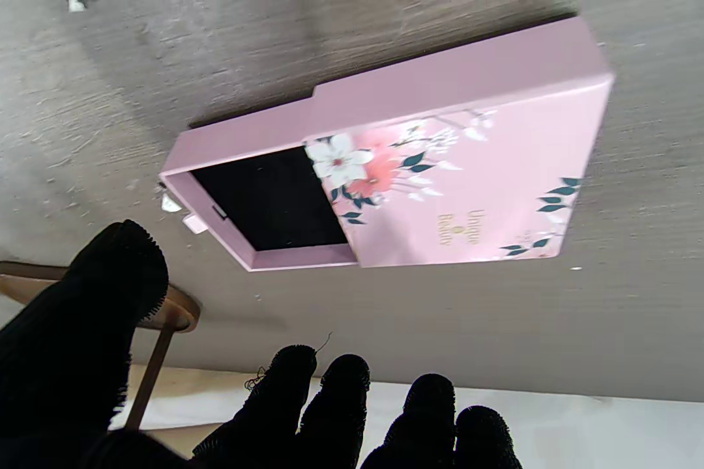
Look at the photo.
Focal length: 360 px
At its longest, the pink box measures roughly 16.9 cm.
